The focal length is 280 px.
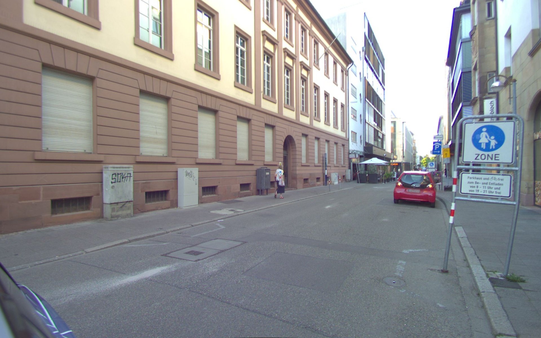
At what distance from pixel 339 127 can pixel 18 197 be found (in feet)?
89.0

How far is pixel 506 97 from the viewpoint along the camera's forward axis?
12767 mm

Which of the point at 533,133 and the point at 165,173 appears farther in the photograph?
the point at 165,173

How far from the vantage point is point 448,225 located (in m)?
7.79

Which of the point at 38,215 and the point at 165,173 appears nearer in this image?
the point at 38,215

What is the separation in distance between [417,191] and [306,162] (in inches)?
429

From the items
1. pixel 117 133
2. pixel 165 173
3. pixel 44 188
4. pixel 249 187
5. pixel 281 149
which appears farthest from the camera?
pixel 281 149

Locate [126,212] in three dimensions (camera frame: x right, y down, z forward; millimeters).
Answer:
(-4209, 1307, 8464)

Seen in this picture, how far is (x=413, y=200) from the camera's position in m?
12.0

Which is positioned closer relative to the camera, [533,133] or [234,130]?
[533,133]

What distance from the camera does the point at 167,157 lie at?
10159 mm

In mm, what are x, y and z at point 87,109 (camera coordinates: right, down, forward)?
(-5146, -1619, 8075)

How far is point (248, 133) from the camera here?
15.1 m

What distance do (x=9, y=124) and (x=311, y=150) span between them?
61.7 feet

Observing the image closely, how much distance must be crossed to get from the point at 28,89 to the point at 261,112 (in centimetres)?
1080

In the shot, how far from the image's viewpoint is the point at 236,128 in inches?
543

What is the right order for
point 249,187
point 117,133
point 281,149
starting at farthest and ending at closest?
point 281,149, point 249,187, point 117,133

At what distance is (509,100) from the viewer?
40.6ft

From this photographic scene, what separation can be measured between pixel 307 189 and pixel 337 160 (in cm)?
948

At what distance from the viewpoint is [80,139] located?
7916mm

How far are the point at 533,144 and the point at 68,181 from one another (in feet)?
31.1

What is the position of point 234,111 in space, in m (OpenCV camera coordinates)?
(-1.56, -2.71, 13.73)

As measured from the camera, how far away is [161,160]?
9.94 meters
